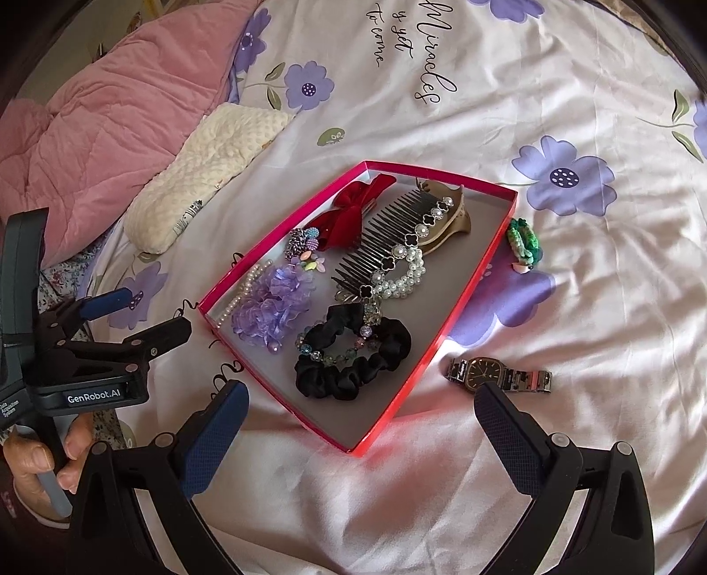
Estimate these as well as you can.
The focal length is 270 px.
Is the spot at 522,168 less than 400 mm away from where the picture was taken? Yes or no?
yes
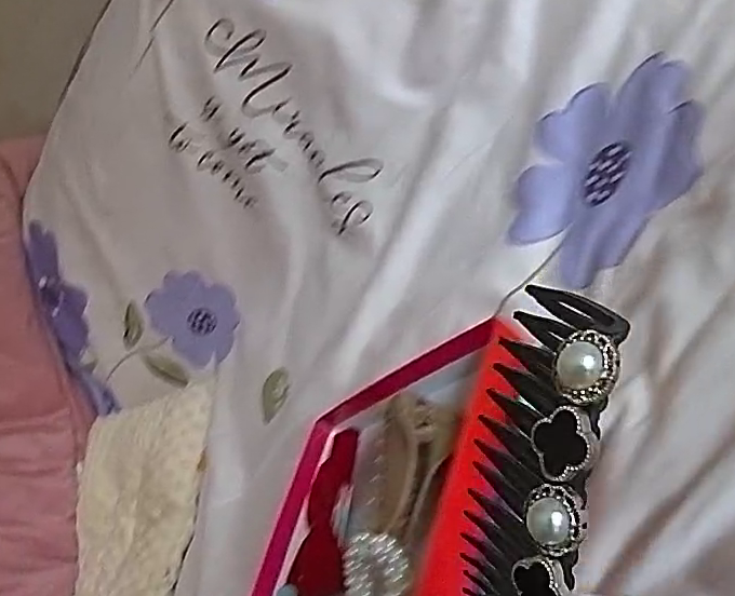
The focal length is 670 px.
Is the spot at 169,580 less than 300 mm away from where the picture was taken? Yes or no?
no
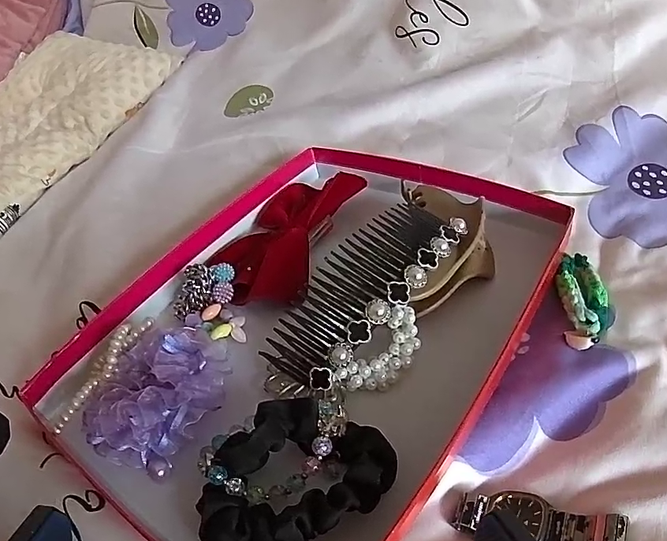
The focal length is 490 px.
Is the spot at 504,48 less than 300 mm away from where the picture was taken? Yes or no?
no
